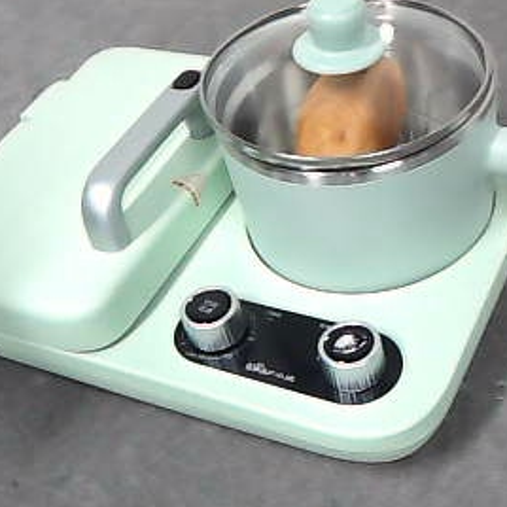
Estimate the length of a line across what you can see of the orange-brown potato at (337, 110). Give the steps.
Actual size ≈ 5.8 cm
Opposite edges: (299, 115), (406, 102)
Size in pixels = √((406 - 299)² + (115 - 102)²) = 108 px
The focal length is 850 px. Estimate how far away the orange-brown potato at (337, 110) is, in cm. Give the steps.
Depth = focal length · actual size / size in pixels = 850 · 5.8 / 108 = 45.6 cm
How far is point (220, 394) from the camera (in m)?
0.45
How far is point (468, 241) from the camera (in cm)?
48.1
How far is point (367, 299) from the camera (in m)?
0.48
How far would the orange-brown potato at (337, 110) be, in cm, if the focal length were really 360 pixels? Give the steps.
Depth = focal length · actual size / size in pixels = 360 · 5.8 / 108 = 19.3 cm
